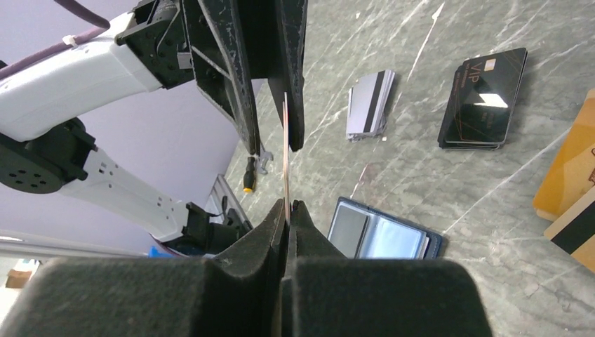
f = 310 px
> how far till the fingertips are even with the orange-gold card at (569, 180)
4.6 centimetres
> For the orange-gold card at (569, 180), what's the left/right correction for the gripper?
19.0 centimetres to the right
